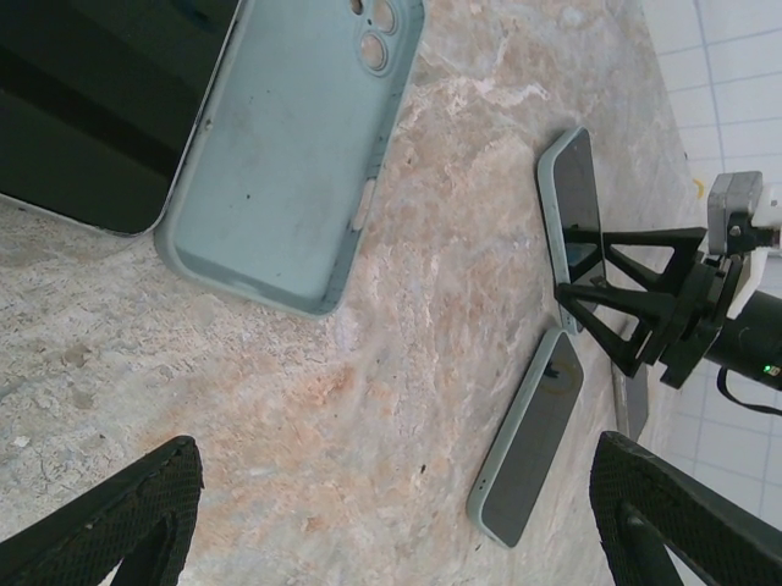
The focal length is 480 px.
Question: Tell me whether the jaws would still fall short of the empty case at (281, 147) once pushed 200 mm along their axis.
Answer: nope

Question: Are the gripper fingertips closer than 140 mm to the held phone?
Answer: nope

Question: Distance, please: fingertips to the dark glossy slab. A rough figure will do. Tell me briefly.
Answer: Close to 116 mm.

Question: How far does the empty case sit to either side of the jaws? A rough figure will do. Tell me briefly.
Answer: 41 mm to the left, approximately.

Question: My camera shows the empty case; should I move up or down in this frame to point straight at it? Tell me briefly.
Answer: Up.

